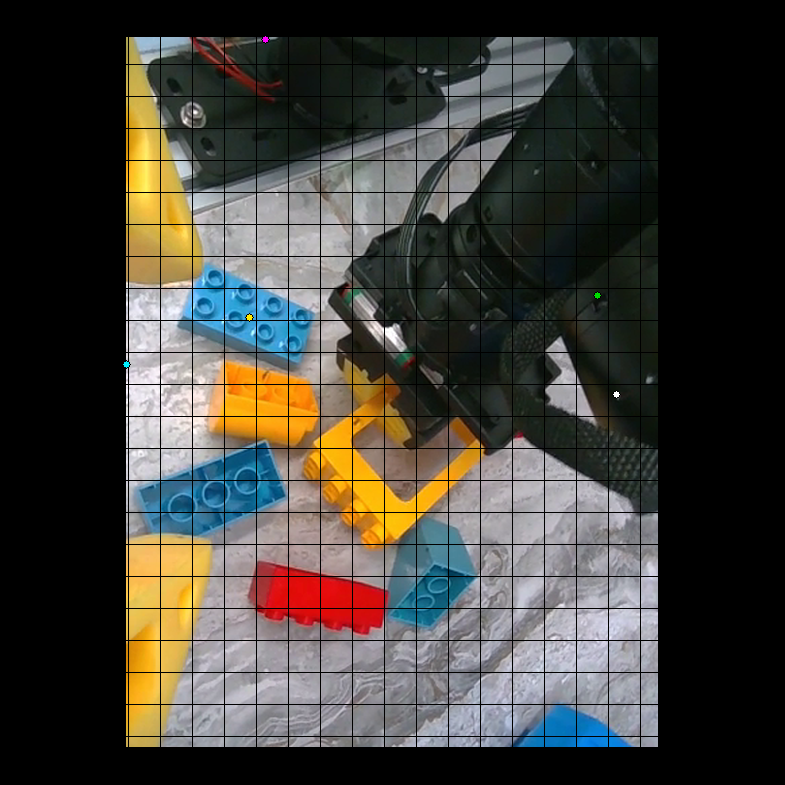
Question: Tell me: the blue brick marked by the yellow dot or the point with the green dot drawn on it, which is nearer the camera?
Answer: the point with the green dot drawn on it

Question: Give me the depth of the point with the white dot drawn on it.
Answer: ~5.1 inches

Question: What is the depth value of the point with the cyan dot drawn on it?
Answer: ~10.1 inches

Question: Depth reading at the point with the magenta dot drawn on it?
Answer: ~12.4 inches

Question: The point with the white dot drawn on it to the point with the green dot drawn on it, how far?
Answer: ~1.0 inches

